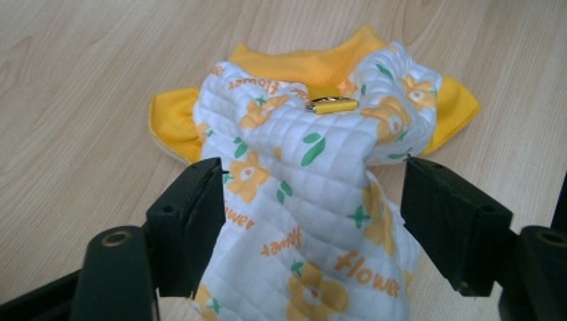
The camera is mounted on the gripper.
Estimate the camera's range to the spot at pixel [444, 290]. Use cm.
18.3 centimetres
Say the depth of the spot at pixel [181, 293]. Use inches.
2.8 inches
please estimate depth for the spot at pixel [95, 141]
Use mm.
213 millimetres
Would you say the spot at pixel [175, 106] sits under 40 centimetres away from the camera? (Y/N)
Y
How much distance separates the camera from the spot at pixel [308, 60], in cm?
19.4 centimetres
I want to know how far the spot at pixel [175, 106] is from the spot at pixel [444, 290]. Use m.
0.215 metres
